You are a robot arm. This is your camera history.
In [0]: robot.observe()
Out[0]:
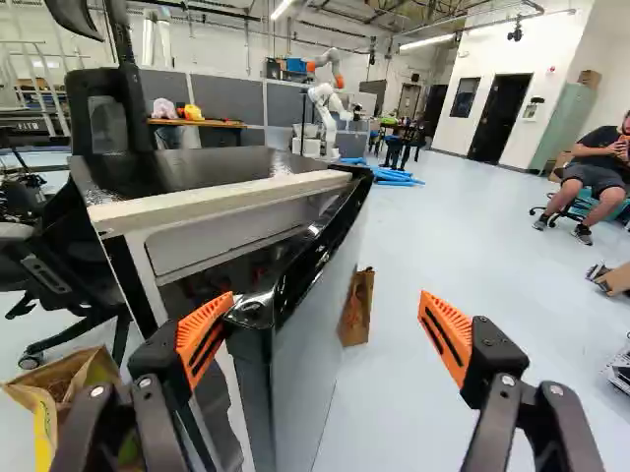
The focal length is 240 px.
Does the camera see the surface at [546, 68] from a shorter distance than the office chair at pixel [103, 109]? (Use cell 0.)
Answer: nope
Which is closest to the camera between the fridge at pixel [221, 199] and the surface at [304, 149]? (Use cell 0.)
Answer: the fridge at pixel [221, 199]
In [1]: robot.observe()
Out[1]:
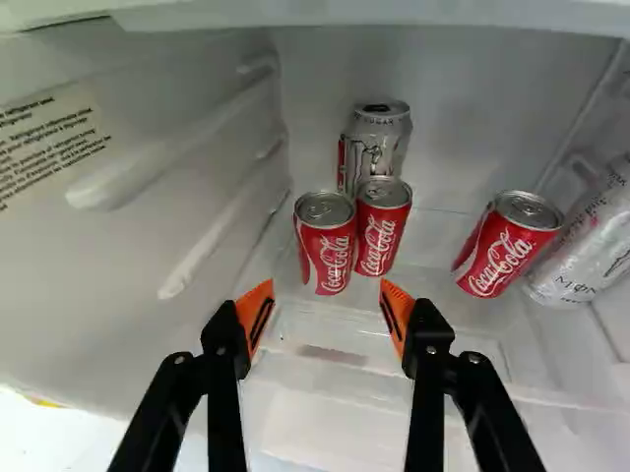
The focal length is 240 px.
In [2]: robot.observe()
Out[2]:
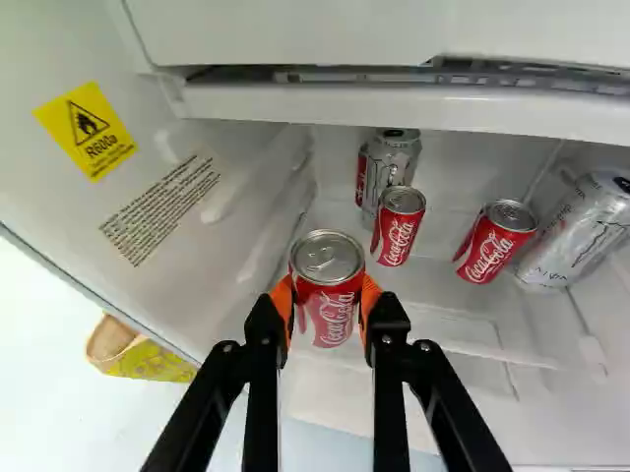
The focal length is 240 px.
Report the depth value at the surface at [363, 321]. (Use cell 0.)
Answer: 108.1 centimetres
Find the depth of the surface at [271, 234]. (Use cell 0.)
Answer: 52.6 centimetres
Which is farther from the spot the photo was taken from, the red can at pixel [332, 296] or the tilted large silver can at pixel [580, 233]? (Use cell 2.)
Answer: the tilted large silver can
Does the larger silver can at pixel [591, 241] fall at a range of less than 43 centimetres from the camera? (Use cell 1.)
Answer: yep
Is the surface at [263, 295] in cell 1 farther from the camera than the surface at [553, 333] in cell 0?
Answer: nope
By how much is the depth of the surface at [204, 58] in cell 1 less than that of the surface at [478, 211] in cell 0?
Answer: 274.0 centimetres
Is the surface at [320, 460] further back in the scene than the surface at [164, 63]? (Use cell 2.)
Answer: yep
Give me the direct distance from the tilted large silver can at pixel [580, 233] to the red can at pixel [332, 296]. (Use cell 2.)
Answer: 26.4 centimetres
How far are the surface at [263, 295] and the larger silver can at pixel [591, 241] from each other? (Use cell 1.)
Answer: 26.7 centimetres
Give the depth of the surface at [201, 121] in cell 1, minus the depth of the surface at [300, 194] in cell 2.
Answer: -19.9 centimetres
